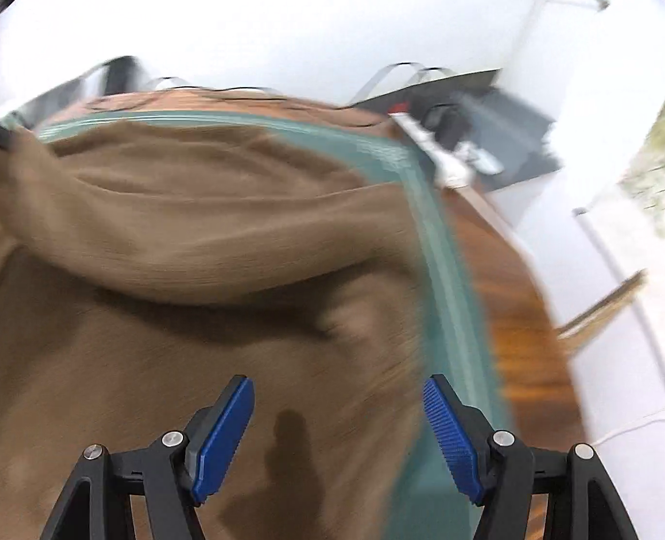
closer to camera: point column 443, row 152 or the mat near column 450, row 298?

the mat near column 450, row 298

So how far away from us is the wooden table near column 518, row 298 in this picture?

~271 mm

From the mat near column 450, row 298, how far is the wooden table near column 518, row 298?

~100 mm

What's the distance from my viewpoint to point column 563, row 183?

~1013 mm

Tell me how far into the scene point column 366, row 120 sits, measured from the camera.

~534 mm

